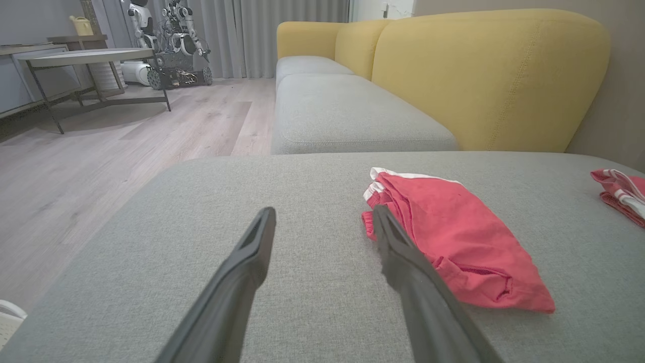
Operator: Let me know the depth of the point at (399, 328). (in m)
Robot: 0.215m
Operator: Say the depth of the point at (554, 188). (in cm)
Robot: 39.5cm
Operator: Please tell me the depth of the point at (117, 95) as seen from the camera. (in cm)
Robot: 249.5cm
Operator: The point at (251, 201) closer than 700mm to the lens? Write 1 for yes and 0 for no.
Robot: 1
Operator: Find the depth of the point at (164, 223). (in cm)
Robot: 32.2cm
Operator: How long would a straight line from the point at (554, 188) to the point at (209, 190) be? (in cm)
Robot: 56.3cm
